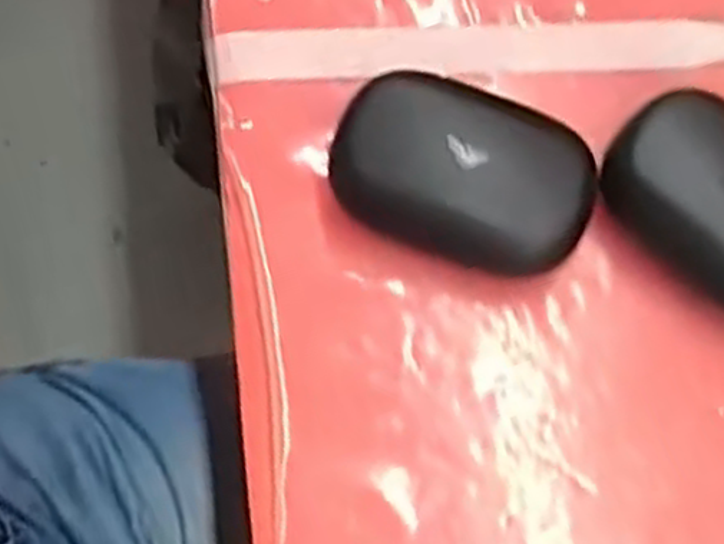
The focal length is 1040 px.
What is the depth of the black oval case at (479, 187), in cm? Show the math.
Edge pixels: (338, 127), (587, 224)
Physical size ≈ 8.9 cm
Size in pixels = sqrt((587 - 338)^2 + (224 - 127)^2) = 267 px
Distance = focal length * physical size / size in pixels = 1040 * 8.9 / 267 = 34.7 cm
